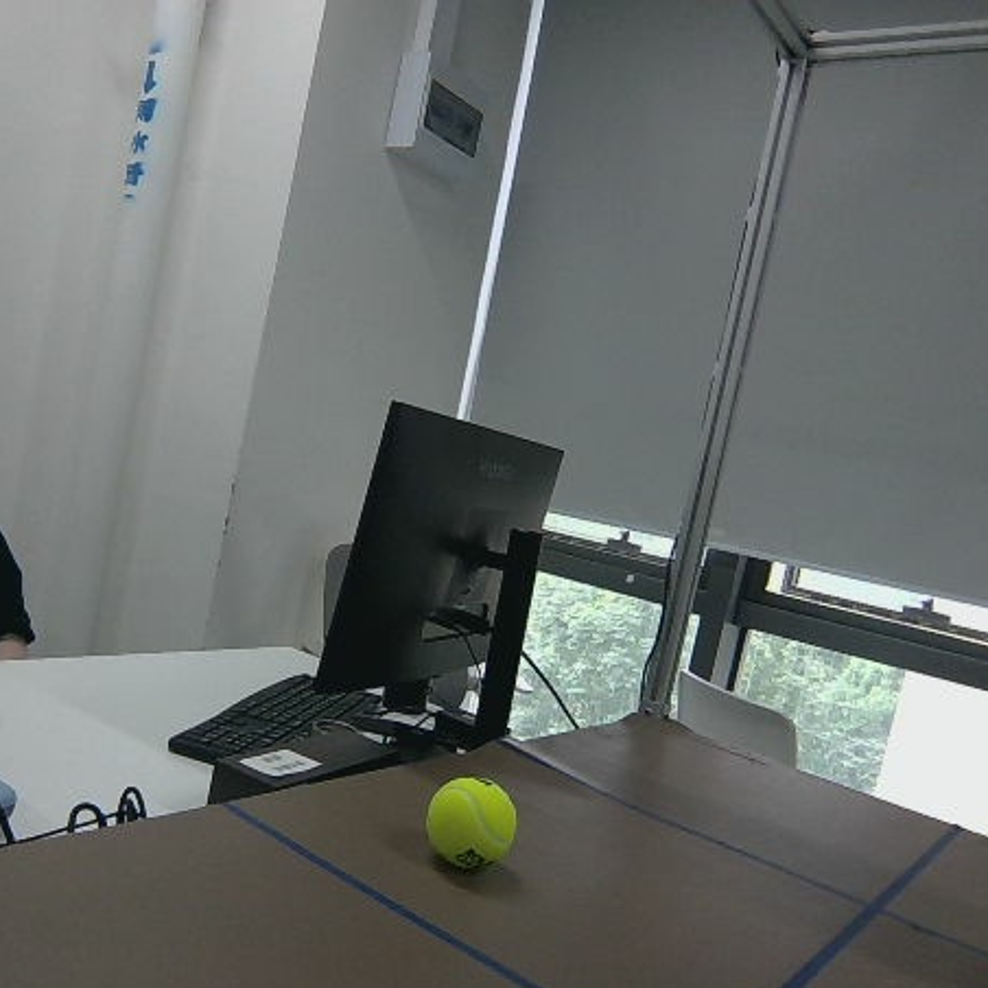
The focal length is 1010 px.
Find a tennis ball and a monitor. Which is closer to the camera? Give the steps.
Tennis ball: pixel (471, 820), depth ~ 75.2 cm
Monitor: pixel (447, 547), depth ~ 121.4 cm
Depths: 75.2 < 121.4
Closer: tennis ball
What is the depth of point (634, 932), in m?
0.721
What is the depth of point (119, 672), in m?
1.461
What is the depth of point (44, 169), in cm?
253.5
